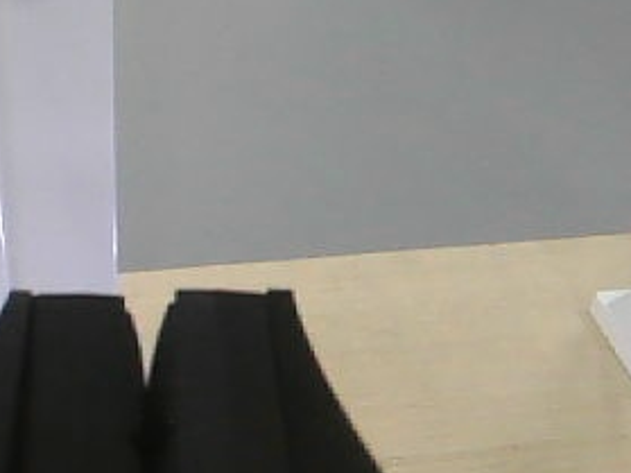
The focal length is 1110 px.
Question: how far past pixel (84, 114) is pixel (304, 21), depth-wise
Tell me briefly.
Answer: Something like 1.46 m.

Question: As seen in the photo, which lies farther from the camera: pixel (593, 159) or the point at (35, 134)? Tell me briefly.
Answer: Pixel (593, 159) is deeper.

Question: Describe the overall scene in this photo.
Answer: A pair of dark gripper fingers reaches in from the lower left over a pale, wood-toned surface. Behind it is a plain grey area, with a pale, upright strip along the left side. Part of a white object shows at the right edge.

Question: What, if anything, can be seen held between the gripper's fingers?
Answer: Nothing can be seen held between the fingers.

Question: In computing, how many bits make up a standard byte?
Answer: Eight bits

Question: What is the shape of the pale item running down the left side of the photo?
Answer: A straight vertical strip

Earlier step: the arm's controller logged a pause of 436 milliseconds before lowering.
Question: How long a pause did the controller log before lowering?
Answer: 436 milliseconds

